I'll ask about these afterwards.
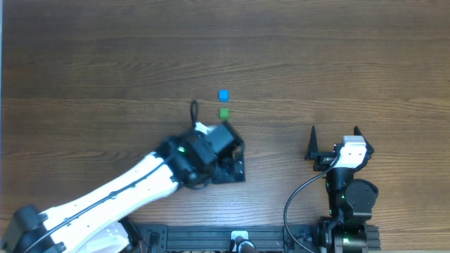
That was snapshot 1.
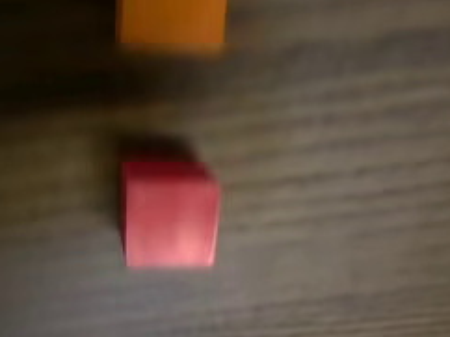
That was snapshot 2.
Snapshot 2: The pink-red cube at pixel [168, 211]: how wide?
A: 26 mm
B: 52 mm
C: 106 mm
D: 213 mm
A

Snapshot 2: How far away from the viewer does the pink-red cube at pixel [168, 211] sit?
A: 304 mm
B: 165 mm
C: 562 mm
B

